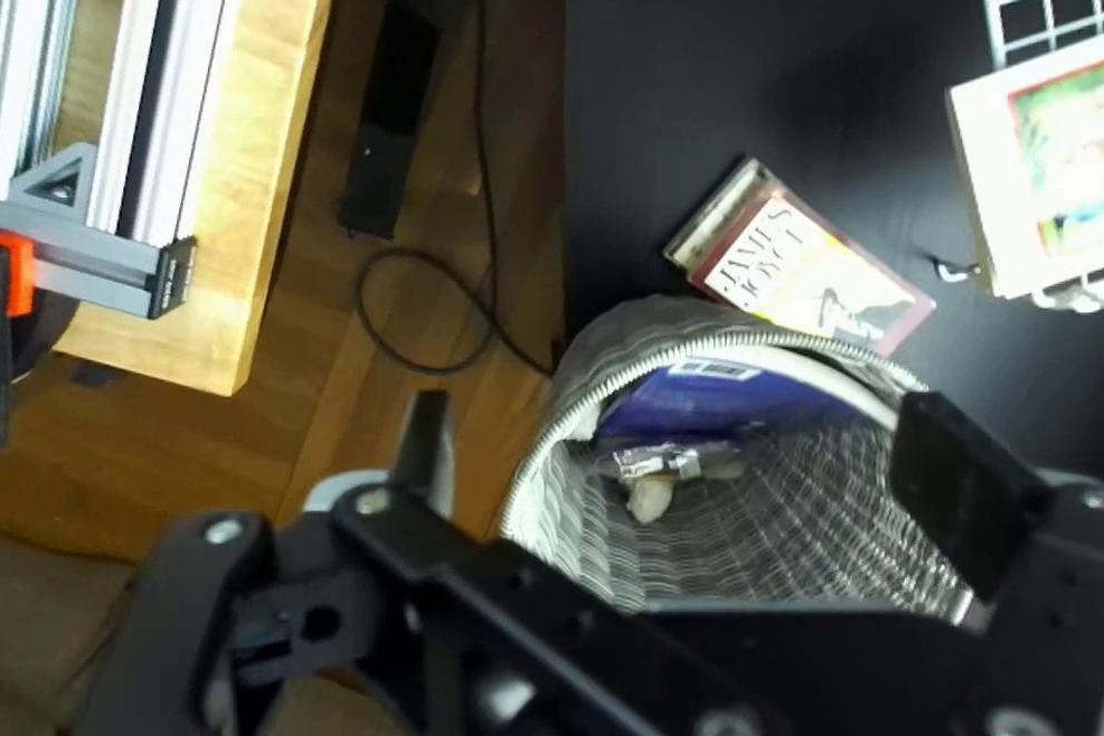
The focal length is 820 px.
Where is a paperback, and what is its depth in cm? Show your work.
Position in the image: (807, 272)
Opposite edges: (703, 205), (889, 354)
Size in the image = sqrt((889 - 703)^2 + (354 - 205)^2) = 238 px
Actual size ≈ 19.3 cm
Distance from the camera = focal length * actual size / size in the image = 820 * 19.3 / 238 = 66.5 cm
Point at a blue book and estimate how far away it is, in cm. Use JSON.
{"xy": [688, 400], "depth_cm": 59.1}
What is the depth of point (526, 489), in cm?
50.3
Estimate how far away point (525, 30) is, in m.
1.10
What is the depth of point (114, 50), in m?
0.40
